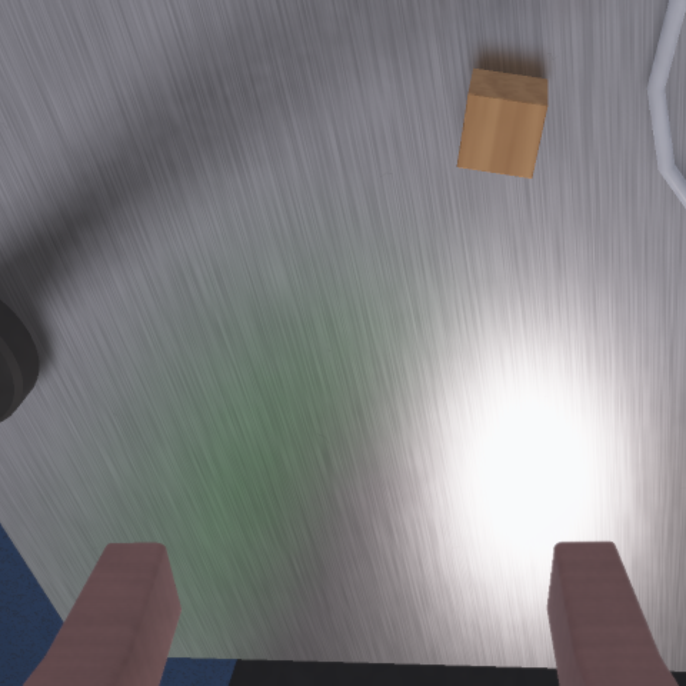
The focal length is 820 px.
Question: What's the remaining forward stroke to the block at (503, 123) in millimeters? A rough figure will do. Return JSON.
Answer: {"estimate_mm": 199}

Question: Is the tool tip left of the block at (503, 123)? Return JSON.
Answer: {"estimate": true}

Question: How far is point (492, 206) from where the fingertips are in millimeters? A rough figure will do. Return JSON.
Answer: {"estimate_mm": 236}

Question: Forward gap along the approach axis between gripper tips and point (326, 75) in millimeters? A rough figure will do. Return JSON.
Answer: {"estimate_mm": 235}

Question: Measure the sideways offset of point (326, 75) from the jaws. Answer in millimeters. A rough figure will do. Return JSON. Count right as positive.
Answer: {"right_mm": -26}

